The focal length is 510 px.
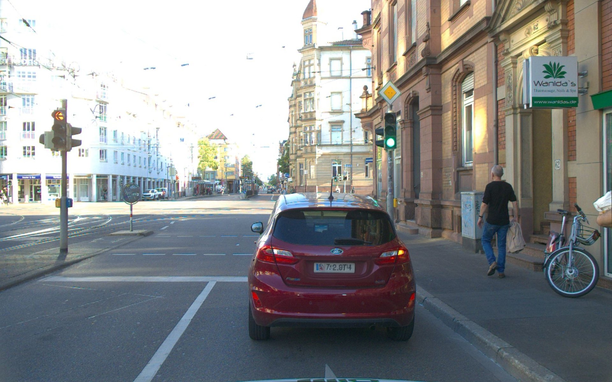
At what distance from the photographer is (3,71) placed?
198 ft

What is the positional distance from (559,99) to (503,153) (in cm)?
330

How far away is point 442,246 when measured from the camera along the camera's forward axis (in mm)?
12732

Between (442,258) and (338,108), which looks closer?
(442,258)

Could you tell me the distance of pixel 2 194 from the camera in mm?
64823

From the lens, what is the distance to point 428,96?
48.3 ft

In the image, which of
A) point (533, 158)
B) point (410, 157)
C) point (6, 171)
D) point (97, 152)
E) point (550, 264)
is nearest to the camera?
point (550, 264)

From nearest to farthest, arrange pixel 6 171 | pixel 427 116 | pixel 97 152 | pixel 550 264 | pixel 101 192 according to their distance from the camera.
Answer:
pixel 550 264 < pixel 427 116 < pixel 6 171 < pixel 97 152 < pixel 101 192

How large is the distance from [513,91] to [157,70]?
1305 cm

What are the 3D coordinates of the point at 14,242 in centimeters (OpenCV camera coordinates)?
(-812, 143, 1409)

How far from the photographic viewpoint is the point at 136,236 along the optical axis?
15747 mm

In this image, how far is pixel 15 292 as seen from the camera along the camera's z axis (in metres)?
7.41

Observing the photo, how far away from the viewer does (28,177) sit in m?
61.2

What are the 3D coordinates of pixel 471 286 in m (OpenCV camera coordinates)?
(2.40, 1.41, 7.70)

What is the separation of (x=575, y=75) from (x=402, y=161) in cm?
1024

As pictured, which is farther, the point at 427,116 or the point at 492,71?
the point at 427,116

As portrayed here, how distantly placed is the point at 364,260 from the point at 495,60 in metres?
7.82

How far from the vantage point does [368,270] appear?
183 inches

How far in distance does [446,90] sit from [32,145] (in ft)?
196

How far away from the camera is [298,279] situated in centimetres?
463

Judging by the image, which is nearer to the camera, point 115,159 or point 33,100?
point 33,100

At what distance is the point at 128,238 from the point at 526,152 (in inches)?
440

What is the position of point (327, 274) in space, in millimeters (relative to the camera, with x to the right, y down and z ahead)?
(148, 743, 4615)
